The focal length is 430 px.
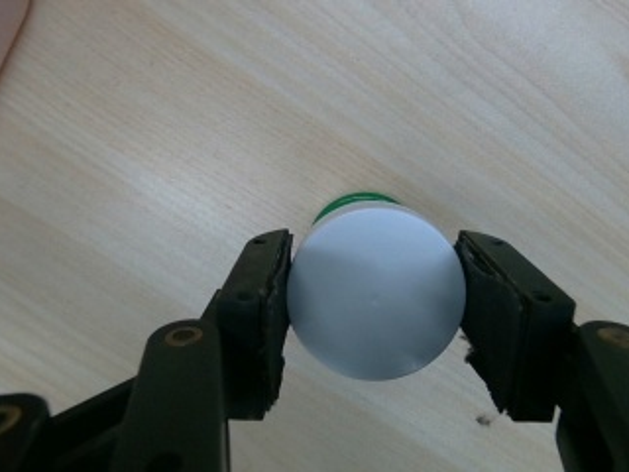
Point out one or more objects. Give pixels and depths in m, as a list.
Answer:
- round white cap (376, 295): 0.086 m

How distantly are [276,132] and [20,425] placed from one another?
10.8 cm

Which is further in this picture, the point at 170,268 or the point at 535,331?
the point at 170,268

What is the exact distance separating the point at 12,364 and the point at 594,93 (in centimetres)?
22.9

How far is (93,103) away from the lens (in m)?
0.144

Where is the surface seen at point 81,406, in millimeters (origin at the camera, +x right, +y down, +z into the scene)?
(-34, 25, 65)

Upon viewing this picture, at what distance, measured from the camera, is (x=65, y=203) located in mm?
152

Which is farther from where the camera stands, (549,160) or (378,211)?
(549,160)

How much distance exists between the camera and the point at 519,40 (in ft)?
0.432

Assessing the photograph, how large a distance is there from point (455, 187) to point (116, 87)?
117 millimetres

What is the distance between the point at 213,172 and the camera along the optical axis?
14.7cm

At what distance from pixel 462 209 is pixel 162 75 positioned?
0.359 ft

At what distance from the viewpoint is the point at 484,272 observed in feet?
0.268

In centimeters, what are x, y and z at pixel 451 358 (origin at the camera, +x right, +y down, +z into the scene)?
(5.1, 4.5, 15.6)

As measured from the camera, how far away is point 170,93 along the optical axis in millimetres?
142

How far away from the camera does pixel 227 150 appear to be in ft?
0.476

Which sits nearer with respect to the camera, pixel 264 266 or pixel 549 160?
pixel 264 266

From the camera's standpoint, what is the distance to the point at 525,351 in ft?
0.225
